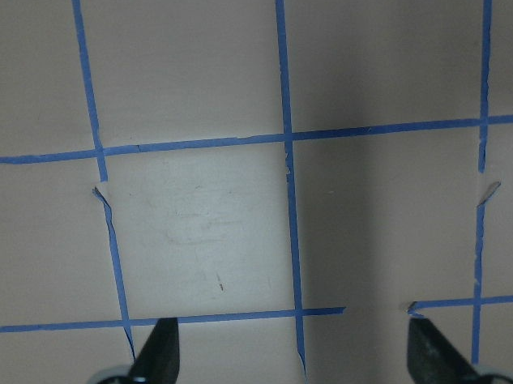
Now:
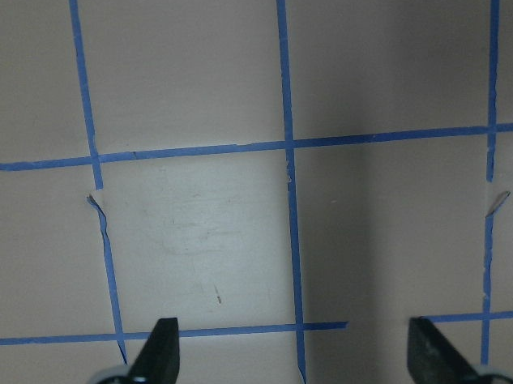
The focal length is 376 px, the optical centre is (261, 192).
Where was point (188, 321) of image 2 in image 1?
[192, 308]
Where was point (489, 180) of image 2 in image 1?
[481, 171]
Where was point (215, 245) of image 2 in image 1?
[217, 235]
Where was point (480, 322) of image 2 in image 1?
[471, 306]
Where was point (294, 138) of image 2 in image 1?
[293, 130]
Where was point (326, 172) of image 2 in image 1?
[323, 164]
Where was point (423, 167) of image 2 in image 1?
[417, 158]
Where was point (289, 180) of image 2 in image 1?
[288, 171]
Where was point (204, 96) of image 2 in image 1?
[205, 90]
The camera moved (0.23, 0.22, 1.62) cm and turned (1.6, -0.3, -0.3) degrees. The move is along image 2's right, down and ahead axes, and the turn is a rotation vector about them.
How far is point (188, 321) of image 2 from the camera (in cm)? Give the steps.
In image 1: (192, 308)
Lens distortion: small
Without the rotation = (192, 308) rotated by (-1.6, 0.3, 0.3) degrees = (193, 319)
Disparity in x = 193 - 188 = 5 px, too small to triangulate
Estimated depth: about 50.2 cm
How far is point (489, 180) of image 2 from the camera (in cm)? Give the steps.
In image 1: (481, 171)
Lens distortion: small
Without the rotation = (481, 171) rotated by (-1.6, 0.3, 0.3) degrees = (483, 183)
Disparity in x = 483 - 489 = -6 px, too small to triangulate
Estimated depth: about 45.9 cm
